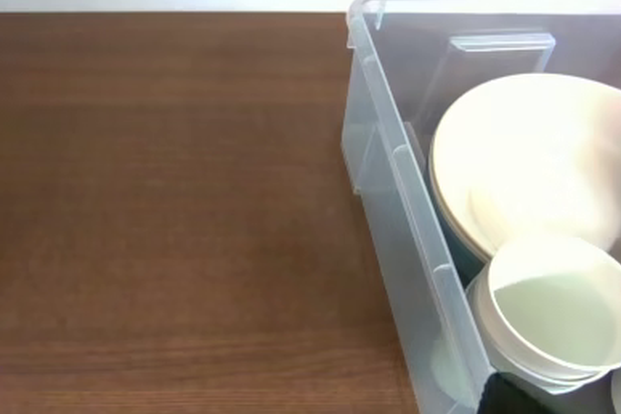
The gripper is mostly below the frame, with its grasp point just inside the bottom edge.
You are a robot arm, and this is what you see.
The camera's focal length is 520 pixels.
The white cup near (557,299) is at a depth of 27 cm.
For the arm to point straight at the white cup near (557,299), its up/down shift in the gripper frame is 9 cm down.
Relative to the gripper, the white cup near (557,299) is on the right.
